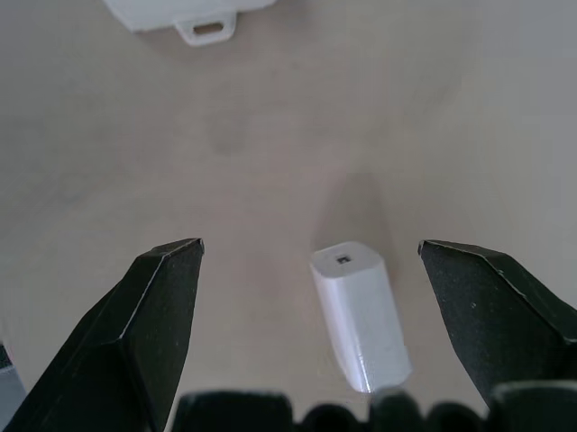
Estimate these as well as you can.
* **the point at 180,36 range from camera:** 13.2 centimetres.
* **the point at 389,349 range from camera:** 13.2 centimetres.
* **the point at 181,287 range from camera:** 8.5 centimetres.
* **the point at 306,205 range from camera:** 15.3 centimetres.
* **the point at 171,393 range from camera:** 7.5 centimetres.
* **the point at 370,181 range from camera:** 15.7 centimetres.
